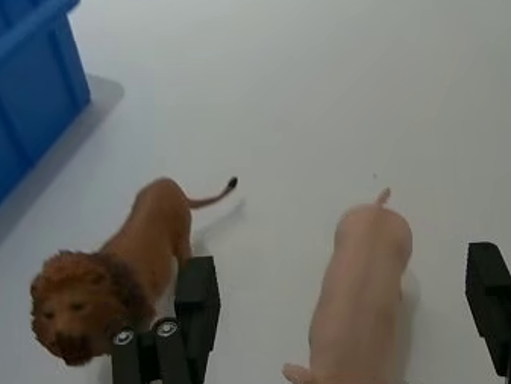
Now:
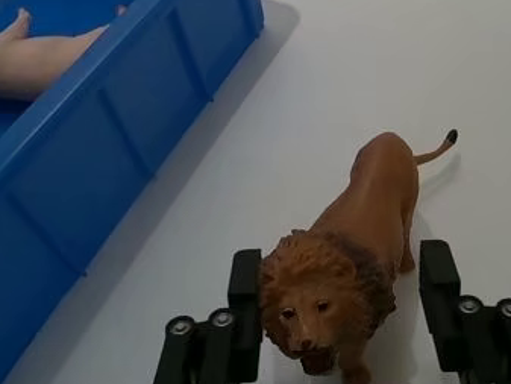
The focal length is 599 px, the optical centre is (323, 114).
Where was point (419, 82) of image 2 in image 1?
[221, 143]
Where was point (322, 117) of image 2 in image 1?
[134, 176]
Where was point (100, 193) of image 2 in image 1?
out of view
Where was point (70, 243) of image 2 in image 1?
out of view
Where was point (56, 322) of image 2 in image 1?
out of view
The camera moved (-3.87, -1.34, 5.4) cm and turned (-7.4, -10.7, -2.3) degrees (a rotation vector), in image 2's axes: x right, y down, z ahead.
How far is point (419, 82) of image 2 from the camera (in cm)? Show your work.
Match in image 1: (221, 143)
Lens distortion: small
Corrected for the turn = (221, 143) rotated by (7.4, 10.7, 2.3) degrees = (334, 64)
Disparity in x = 334 - 419 = -85 px
Pixels from centre = 334 - 323 = 11 px
Depth = (focal length * move right - pixels from centre * move ahead) / disparity = (599 * (-3.87) - 11 * 5.4) / (-85) = (-2318.13 - 59.4) / (-85) = -2377.53 / (-85) = 28.0 cm
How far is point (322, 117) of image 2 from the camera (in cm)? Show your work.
Match in image 1: (134, 176)
Lens distortion: small
Corrected for the turn = (134, 176) rotated by (7.4, 10.7, 2.3) degrees = (251, 92)
Disparity in x = 251 - 322 = -71 px
Pixels from centre = 251 - 323 = -72 px
Depth = (focal length * move right - pixels from centre * move ahead) / disparity = (599 * (-3.87) - (-72) * 5.4) / (-71) = (-2318.13 - (-388.8)) / (-71) = -1929.33 / (-71) = 27.2 cm
